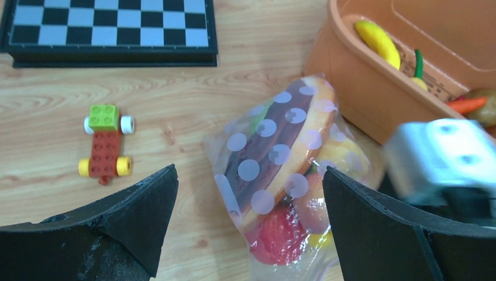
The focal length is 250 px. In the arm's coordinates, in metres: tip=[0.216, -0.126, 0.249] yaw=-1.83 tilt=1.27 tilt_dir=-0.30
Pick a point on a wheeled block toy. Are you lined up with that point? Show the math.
Wheeled block toy: at (104, 143)
Spot straight below the gripper: (230, 205)
Gap right in the picture ≈ -0.172 m
Gap up in the picture ≈ 0.086 m
Picture right, in the arm's axes = (cos(yaw), sin(yaw)) = (cos(-1.83), sin(-1.83)) = (-0.256, -0.967)
Picture up, in the arm's axes = (-sin(yaw), cos(yaw)) = (0.967, -0.256)
Move = gap right * picture right + gap up * picture up = -0.172 * (-0.256, -0.967) + 0.086 * (0.967, -0.256) = (0.127, 0.144) m
Goal = tip + move = (0.216, -0.126) + (0.127, 0.144) = (0.343, 0.018) m
Length of the move = sqrt(0.127^2 + 0.144^2) = 0.192 m
Lined up (within 0.02 m)? 0.192 >= 0.02, so no
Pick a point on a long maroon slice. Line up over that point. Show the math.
Long maroon slice: at (279, 140)
Spot straight below the gripper: (230, 205)
Gap right in the picture ≈ 0.053 m
Gap up in the picture ≈ 0.073 m
Picture right, in the arm's axes = (cos(yaw), sin(yaw)) = (cos(-1.83), sin(-1.83)) = (-0.256, -0.967)
Picture up, in the arm's axes = (-sin(yaw), cos(yaw)) = (0.967, -0.256)
Move = gap right * picture right + gap up * picture up = 0.053 * (-0.256, -0.967) + 0.073 * (0.967, -0.256) = (0.057, -0.070) m
Goal = tip + move = (0.216, -0.126) + (0.057, -0.070) = (0.273, -0.196) m
Length of the move = sqrt(0.057^2 + (-0.070)^2) = 0.090 m
Already lined up (within 0.02 m)? 0.090 >= 0.02, so no
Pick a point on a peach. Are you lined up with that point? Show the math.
Peach: at (310, 206)
Spot straight below the gripper: (230, 205)
Gap right in the picture ≈ 0.085 m
Gap up in the picture ≈ -0.002 m
Picture right, in the arm's axes = (cos(yaw), sin(yaw)) = (cos(-1.83), sin(-1.83)) = (-0.256, -0.967)
Picture up, in the arm's axes = (-sin(yaw), cos(yaw)) = (0.967, -0.256)
Move = gap right * picture right + gap up * picture up = 0.085 * (-0.256, -0.967) + (-0.002) * (0.967, -0.256) = (-0.024, -0.082) m
Goal = tip + move = (0.216, -0.126) + (-0.024, -0.082) = (0.192, -0.208) m
Length of the move = sqrt((-0.024)^2 + (-0.082)^2) = 0.085 m
Lined up (within 0.02 m)? 0.085 >= 0.02, so no
